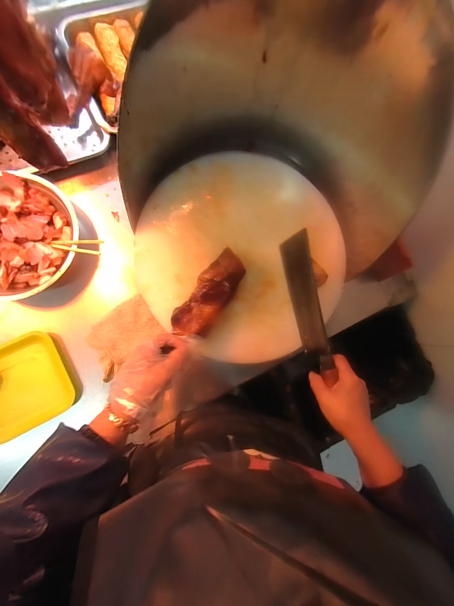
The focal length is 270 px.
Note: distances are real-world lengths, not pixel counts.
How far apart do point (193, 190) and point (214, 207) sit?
0.05 metres

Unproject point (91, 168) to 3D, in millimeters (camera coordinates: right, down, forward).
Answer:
(-281, -281, 551)

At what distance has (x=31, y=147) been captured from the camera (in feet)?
0.60

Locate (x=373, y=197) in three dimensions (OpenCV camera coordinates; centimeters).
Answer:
(25.7, -18.5, 46.1)

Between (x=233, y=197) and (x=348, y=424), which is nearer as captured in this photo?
(x=348, y=424)

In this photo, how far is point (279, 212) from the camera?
1.750 ft

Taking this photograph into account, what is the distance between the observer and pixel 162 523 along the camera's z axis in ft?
0.62

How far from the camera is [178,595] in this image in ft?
0.52

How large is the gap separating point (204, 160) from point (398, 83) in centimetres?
33.6

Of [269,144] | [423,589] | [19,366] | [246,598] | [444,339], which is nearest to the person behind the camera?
[246,598]

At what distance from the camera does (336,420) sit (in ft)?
1.23

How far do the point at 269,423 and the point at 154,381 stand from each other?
0.618ft

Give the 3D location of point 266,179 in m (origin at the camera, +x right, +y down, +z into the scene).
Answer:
(0.082, -0.253, 0.539)

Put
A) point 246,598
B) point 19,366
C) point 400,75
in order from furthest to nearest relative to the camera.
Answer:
1. point 19,366
2. point 400,75
3. point 246,598

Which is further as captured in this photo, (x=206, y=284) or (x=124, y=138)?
(x=206, y=284)

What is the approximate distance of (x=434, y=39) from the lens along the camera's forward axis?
0.28 metres

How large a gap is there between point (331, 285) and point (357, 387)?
22.1cm

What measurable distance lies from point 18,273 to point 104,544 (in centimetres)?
46.5

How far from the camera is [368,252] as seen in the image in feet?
1.59

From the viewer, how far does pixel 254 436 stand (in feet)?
1.18

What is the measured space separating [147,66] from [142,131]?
0.09 m

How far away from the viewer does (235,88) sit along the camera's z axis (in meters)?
0.42

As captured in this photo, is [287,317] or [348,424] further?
[287,317]
